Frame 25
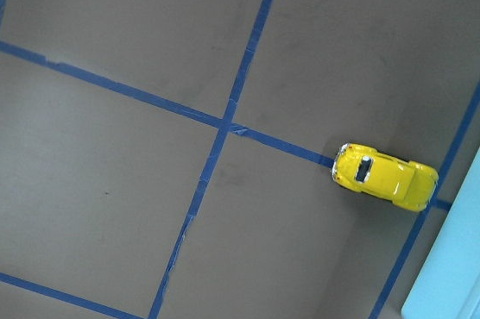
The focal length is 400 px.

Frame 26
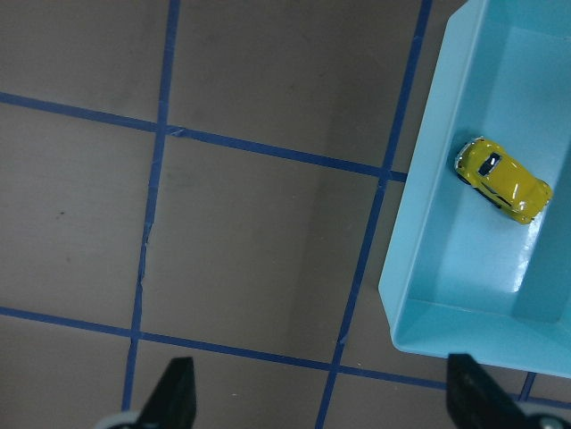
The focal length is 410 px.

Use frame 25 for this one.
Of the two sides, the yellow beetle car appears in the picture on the right.
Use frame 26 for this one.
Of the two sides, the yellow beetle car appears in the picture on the right.
